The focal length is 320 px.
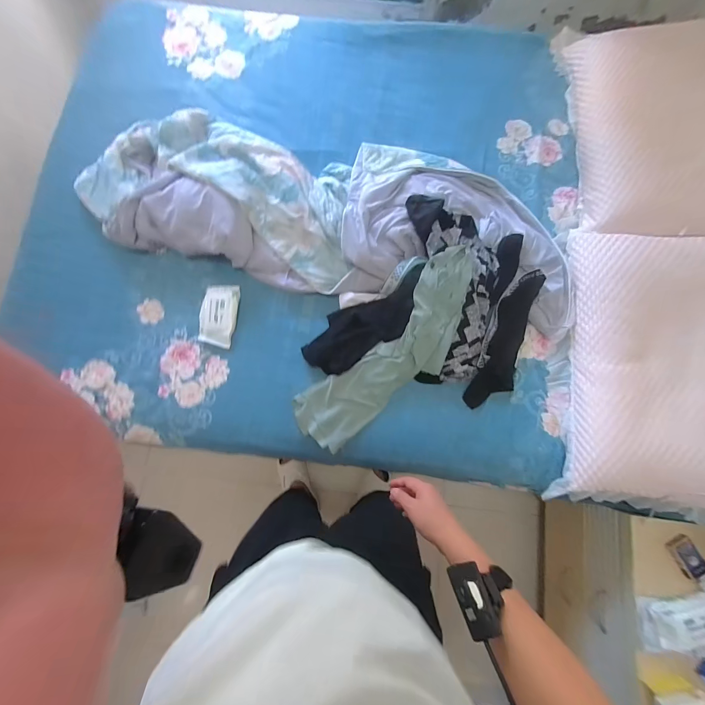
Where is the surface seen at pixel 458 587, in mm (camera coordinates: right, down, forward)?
(123, 271, 373)

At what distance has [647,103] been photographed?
89.2 centimetres

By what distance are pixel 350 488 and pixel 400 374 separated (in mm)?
666

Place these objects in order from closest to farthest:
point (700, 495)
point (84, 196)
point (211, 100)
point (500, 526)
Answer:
point (700, 495)
point (84, 196)
point (211, 100)
point (500, 526)

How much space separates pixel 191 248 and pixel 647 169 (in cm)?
121.7

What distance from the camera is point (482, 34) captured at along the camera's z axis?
1.085 meters

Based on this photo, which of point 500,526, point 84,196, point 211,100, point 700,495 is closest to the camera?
point 700,495

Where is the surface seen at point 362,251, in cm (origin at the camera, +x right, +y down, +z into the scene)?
(2.5, -26.1, 84.0)

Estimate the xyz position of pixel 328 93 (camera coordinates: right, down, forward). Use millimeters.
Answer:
(-76, -833, 1041)

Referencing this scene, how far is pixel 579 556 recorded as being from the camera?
1.000 m

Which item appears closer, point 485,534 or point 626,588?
point 626,588

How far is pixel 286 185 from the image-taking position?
0.839 meters

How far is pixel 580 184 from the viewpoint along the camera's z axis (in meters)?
0.987

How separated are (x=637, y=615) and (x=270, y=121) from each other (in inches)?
66.74

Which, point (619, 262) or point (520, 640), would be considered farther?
point (619, 262)

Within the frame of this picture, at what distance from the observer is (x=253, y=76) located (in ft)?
3.449

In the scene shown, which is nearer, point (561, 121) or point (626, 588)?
point (626, 588)

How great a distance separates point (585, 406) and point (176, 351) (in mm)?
1068

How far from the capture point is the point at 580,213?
965 mm

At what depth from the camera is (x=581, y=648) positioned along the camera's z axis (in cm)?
93.1

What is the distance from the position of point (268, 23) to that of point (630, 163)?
3.924 feet

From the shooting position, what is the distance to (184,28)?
105.5 centimetres

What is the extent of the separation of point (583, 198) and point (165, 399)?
1326 millimetres
